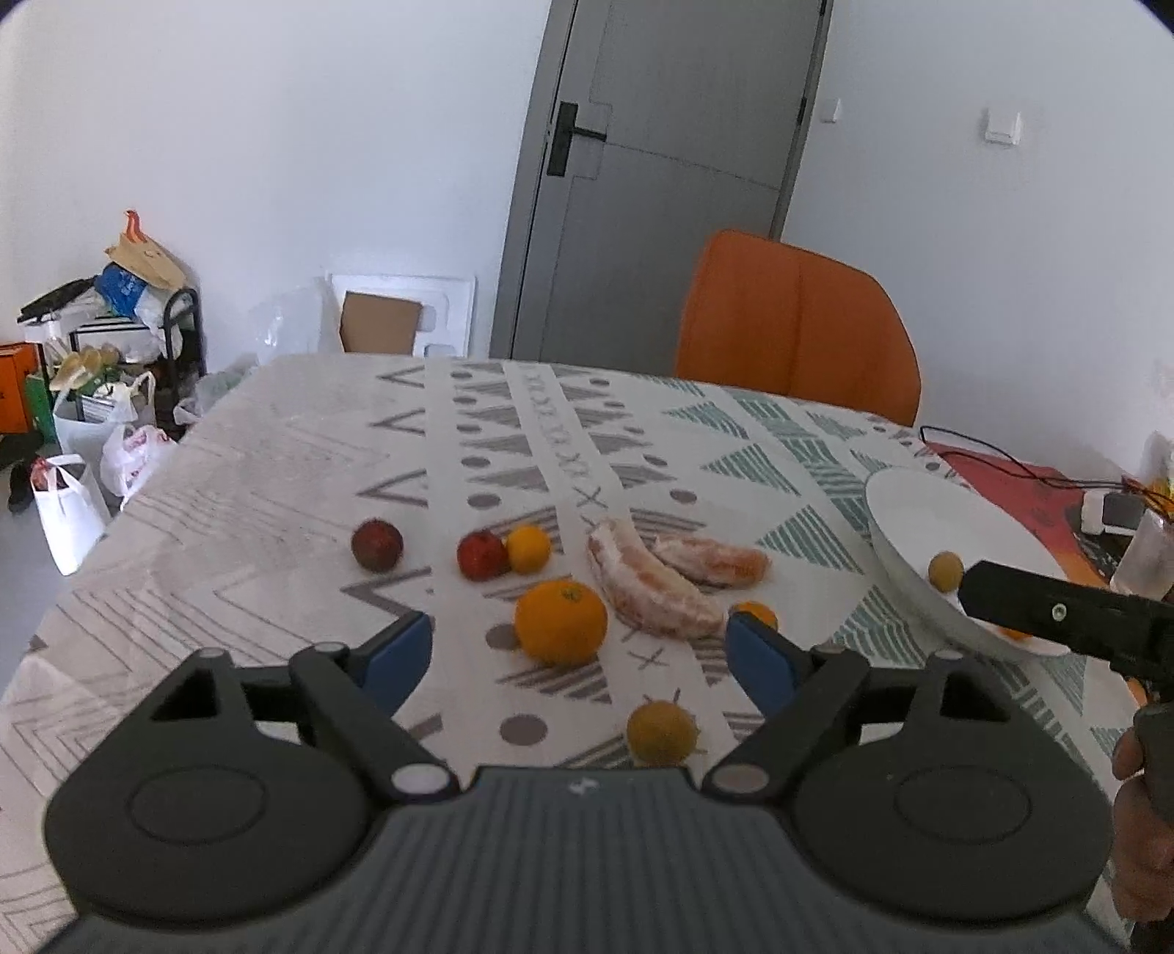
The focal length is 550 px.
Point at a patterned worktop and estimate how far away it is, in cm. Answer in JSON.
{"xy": [243, 500], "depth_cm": 26.5}
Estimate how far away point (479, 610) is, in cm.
24.0
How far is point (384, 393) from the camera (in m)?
0.403
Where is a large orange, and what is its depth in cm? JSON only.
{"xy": [560, 622], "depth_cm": 21.2}
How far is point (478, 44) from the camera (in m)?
1.131
